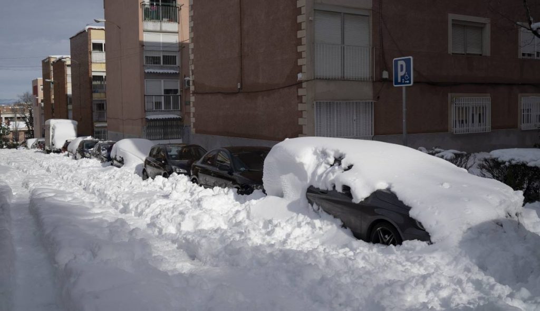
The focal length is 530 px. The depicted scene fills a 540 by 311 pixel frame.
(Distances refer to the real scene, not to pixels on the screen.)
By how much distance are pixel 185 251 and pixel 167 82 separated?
30.8 metres

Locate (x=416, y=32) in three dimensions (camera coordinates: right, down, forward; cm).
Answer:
(503, -423, 1806)

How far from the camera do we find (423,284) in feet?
17.7

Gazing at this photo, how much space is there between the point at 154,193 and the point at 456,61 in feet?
40.6

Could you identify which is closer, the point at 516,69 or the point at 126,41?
the point at 516,69

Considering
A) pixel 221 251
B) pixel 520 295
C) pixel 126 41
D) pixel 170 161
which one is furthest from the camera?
pixel 126 41

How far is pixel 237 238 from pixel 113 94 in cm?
3650

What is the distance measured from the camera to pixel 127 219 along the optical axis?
984cm

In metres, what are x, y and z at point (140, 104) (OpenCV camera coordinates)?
(-8.76, -3.45, 35.38)

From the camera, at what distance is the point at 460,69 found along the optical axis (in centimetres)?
1923

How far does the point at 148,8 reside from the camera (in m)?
35.1

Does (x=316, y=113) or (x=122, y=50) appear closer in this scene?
(x=316, y=113)

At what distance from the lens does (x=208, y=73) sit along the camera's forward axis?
75.4 ft

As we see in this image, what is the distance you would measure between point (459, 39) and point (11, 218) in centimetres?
1613

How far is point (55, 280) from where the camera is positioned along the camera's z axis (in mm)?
6277

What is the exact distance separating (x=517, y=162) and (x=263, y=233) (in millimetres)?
4931

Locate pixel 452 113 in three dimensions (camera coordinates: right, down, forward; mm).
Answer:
(6681, -1543, 19203)

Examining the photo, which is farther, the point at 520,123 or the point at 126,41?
the point at 126,41

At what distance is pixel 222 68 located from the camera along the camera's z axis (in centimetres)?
2172

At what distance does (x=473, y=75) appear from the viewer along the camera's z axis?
19.6m

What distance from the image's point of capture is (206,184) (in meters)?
12.8

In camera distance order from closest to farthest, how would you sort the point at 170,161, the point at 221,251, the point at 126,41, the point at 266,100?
1. the point at 221,251
2. the point at 170,161
3. the point at 266,100
4. the point at 126,41

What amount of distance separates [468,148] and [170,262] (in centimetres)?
1577
